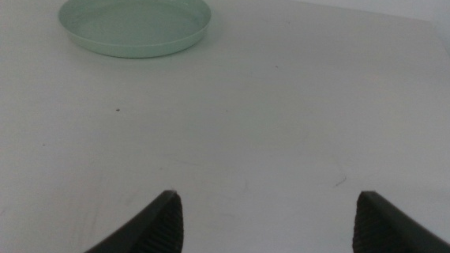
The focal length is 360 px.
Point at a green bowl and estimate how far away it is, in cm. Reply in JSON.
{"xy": [136, 19], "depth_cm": 48.3}
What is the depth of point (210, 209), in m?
0.261
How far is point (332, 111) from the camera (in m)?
0.368
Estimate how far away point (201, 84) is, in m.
0.384
